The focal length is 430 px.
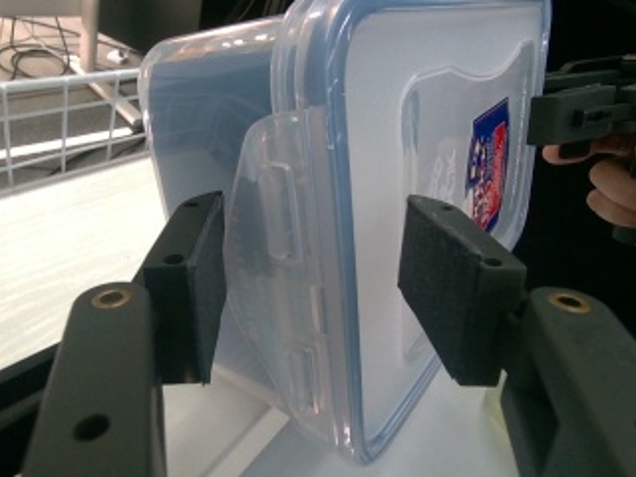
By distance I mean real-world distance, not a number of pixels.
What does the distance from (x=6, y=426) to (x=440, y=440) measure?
1.446 ft

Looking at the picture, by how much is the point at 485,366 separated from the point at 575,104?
178 millimetres

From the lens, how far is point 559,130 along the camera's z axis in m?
0.21

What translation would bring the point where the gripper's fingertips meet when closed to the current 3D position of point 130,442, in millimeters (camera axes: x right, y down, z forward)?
(-23, 21, -65)

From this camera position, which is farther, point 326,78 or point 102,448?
point 326,78

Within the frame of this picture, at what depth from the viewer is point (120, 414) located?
50 mm

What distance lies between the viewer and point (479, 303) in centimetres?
8.1

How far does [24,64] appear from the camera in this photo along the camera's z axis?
153.5 centimetres

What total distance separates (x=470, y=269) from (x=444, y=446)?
1.336 ft

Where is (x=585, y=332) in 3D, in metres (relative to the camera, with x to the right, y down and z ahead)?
(0.039, 0.014, 0.066)

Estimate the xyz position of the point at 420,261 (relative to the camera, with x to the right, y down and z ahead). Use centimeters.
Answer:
(2.4, 0.5, 10.4)

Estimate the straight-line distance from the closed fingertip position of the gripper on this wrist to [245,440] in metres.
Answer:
0.28

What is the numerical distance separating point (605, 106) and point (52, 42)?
2044 mm

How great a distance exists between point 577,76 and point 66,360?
0.978ft

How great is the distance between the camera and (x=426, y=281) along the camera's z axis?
101 mm

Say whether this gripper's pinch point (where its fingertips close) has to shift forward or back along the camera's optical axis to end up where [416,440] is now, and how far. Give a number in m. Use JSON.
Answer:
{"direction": "forward", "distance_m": 0.307}

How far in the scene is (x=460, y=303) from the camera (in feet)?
0.28

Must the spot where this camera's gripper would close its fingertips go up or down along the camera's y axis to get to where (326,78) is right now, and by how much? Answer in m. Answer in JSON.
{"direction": "up", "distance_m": 0.036}

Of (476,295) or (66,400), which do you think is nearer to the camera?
(66,400)

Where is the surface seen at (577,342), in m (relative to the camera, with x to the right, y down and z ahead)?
(0.037, 0.015, 0.063)

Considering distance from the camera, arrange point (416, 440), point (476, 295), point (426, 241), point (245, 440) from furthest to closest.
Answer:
1. point (416, 440)
2. point (245, 440)
3. point (426, 241)
4. point (476, 295)

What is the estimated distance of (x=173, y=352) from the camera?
82 mm

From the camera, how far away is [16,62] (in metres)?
1.53

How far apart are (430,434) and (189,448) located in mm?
237

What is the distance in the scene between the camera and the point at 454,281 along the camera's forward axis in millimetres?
88

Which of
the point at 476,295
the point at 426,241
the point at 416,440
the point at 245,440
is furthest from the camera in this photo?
the point at 416,440

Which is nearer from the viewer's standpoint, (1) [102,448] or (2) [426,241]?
(1) [102,448]
